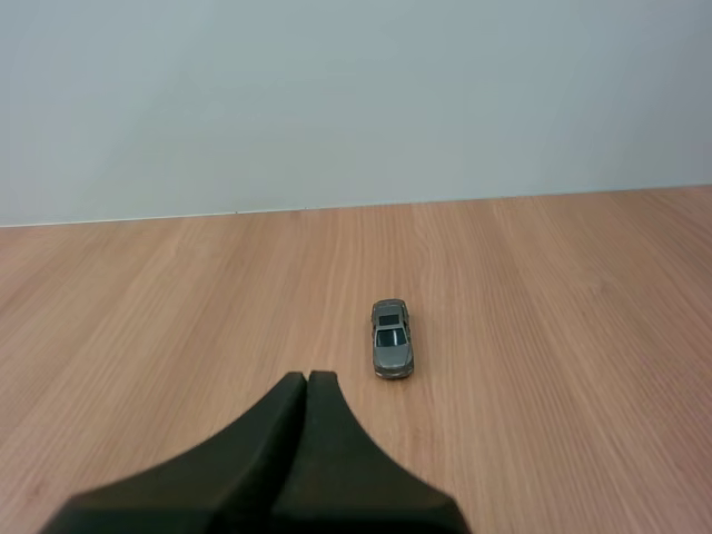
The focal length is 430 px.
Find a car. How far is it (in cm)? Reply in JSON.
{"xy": [394, 362], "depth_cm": 27.4}
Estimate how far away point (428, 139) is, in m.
0.440
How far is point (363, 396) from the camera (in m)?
0.270
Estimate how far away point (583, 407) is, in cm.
24.8
